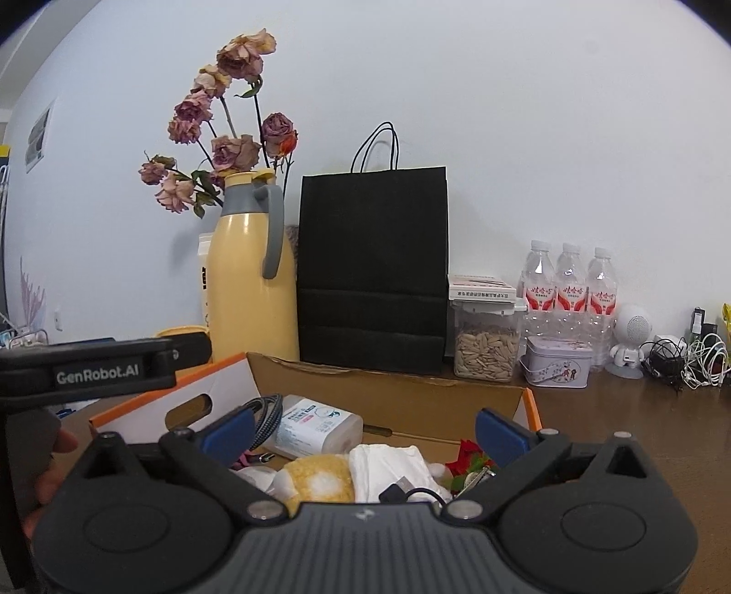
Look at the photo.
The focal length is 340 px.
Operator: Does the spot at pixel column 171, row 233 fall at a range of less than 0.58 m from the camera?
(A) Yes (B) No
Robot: B
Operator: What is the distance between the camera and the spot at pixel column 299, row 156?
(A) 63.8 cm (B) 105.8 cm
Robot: A
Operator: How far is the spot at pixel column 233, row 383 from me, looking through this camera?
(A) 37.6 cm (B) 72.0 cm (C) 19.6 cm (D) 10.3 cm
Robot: A
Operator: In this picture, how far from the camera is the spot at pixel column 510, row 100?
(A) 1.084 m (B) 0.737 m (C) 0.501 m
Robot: C
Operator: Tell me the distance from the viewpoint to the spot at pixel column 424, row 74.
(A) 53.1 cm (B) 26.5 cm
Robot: A
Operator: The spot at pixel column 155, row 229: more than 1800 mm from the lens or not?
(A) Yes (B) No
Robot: B
